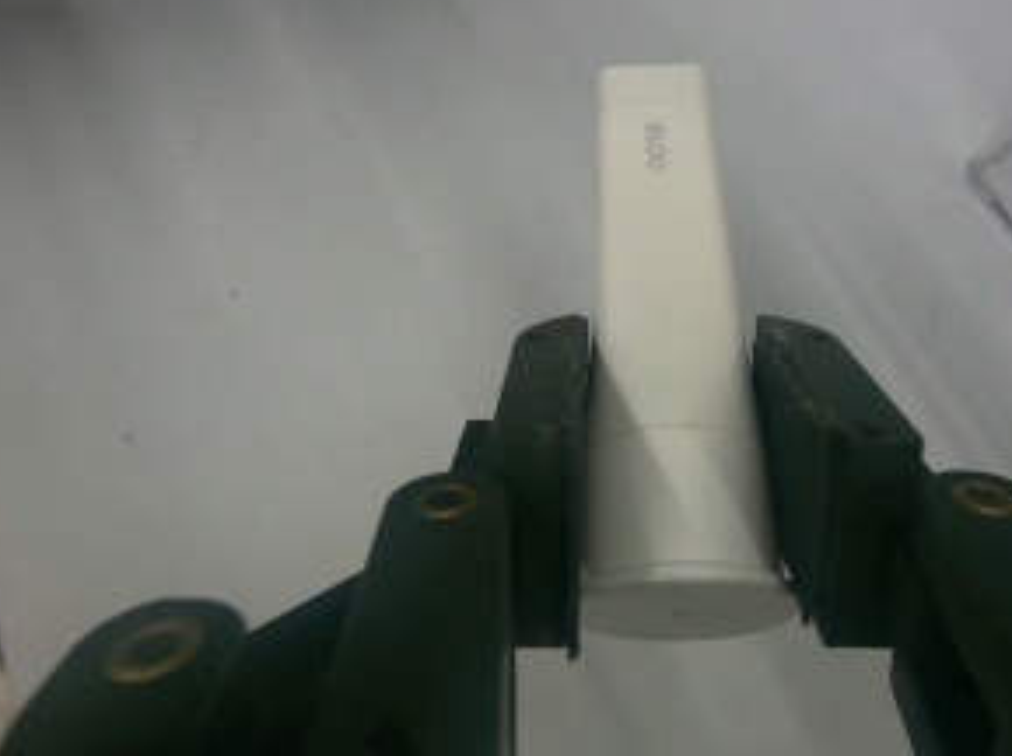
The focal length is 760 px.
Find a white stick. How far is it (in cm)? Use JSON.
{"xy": [660, 215], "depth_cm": 9.3}
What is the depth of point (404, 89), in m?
0.21
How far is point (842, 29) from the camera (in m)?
0.21
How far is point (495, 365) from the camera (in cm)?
18.0
